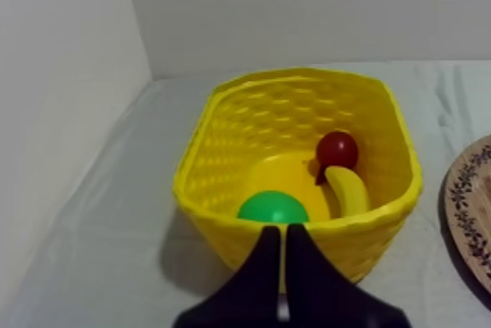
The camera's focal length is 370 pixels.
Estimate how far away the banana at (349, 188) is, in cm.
38.3
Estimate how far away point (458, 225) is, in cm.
32.7
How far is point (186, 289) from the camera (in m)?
0.332
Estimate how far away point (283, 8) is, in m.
0.657
